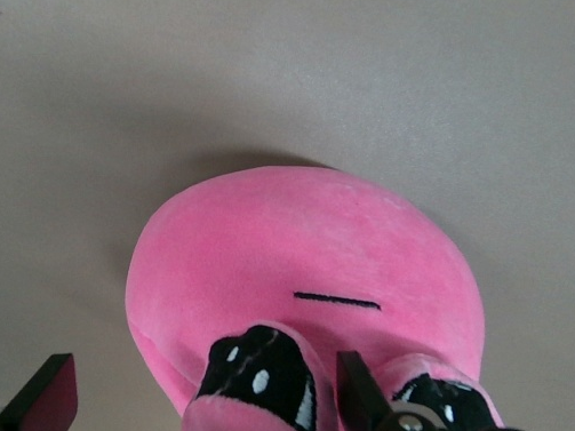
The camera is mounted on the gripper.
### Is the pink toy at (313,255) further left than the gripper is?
Nope.

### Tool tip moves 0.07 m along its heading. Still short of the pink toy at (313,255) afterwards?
Nope.

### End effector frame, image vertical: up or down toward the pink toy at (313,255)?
Up.

